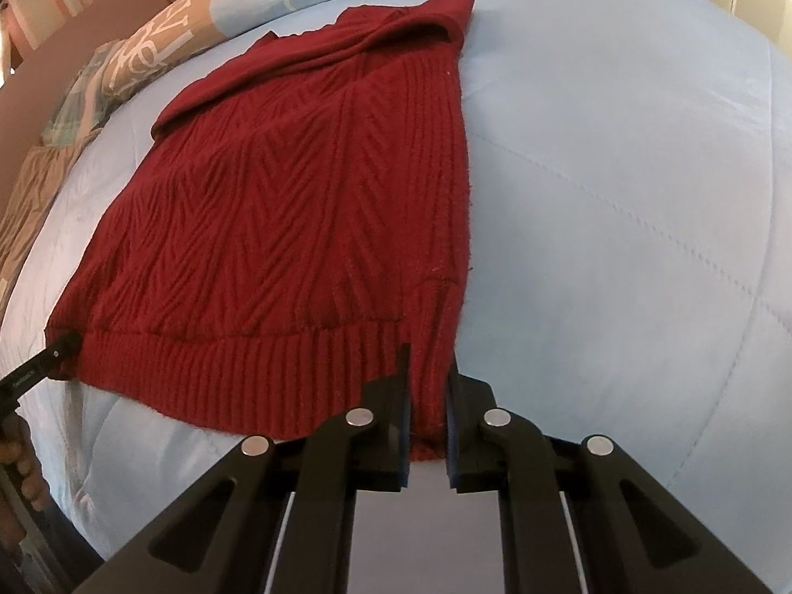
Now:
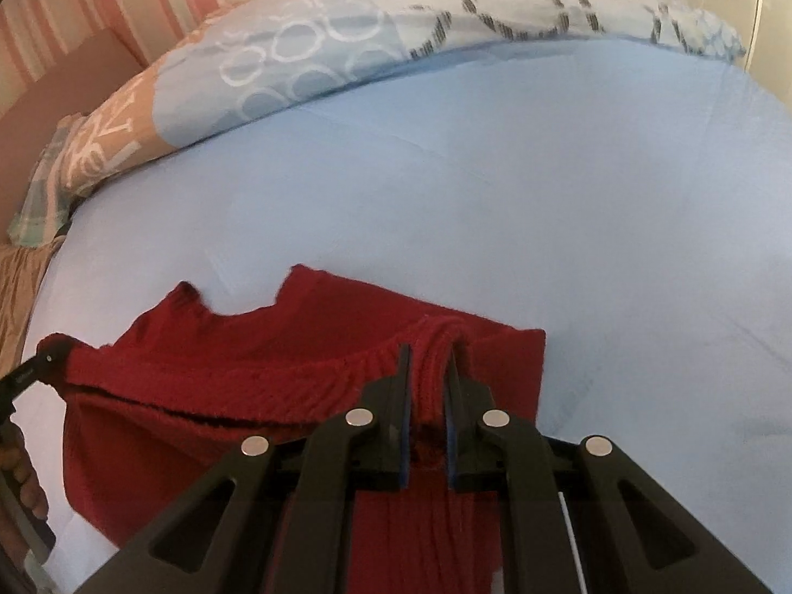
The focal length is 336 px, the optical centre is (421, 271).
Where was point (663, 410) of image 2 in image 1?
[590, 70]
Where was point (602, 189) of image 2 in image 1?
[546, 7]
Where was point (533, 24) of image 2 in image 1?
out of view
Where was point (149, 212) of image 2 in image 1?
[203, 68]
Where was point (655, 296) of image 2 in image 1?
[578, 36]
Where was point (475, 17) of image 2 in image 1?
out of view
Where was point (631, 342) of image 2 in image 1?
[560, 46]
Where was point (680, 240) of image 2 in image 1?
[602, 25]
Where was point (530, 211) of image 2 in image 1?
[494, 11]
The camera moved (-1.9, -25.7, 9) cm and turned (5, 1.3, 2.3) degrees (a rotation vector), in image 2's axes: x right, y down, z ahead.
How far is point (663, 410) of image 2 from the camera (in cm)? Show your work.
Match in image 1: (590, 70)
Lens distortion: too large to triangulate
Estimated depth ≈ 16.4 cm
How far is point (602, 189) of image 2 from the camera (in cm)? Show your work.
Match in image 1: (546, 7)
Lens distortion: too large to triangulate
Estimated depth ≈ 26.7 cm
